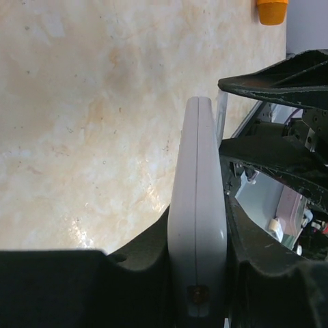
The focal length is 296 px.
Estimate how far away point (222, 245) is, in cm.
8.3
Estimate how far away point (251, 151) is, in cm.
23.5
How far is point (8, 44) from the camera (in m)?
0.173
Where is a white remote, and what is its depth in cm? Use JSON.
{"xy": [199, 206], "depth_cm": 8.8}
